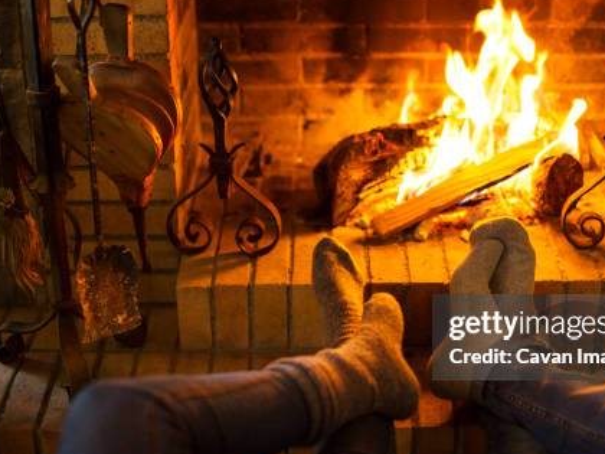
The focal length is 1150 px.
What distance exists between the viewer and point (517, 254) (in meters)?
2.09

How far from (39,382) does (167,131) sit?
0.54m

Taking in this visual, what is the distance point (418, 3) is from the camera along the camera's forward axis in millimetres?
2581

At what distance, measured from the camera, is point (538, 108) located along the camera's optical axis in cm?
260

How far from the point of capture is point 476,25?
2.59 m

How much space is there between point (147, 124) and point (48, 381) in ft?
1.84

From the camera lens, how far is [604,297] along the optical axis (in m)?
2.17

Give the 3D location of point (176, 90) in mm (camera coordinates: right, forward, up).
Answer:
(-239, 2203, 259)

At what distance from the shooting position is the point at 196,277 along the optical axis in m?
2.21

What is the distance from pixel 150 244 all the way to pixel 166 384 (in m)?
0.83

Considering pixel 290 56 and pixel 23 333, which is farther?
pixel 290 56

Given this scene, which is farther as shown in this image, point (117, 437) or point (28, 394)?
point (28, 394)

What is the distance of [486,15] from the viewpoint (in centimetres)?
257

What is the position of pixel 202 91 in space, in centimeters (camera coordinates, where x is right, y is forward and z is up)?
(-18, 210, 25)

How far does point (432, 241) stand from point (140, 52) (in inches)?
26.9

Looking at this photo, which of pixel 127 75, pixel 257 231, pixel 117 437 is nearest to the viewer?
pixel 117 437

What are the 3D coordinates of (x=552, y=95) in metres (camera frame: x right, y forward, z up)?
(0.58, 2.65, 0.30)

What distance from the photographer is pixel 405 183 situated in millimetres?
2418

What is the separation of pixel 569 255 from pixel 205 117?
94 cm

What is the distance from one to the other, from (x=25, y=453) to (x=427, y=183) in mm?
959

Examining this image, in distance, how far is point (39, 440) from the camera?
2.02m

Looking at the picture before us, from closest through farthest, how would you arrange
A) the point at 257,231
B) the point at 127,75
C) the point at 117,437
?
the point at 117,437 → the point at 127,75 → the point at 257,231

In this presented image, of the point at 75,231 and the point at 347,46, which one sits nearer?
the point at 75,231
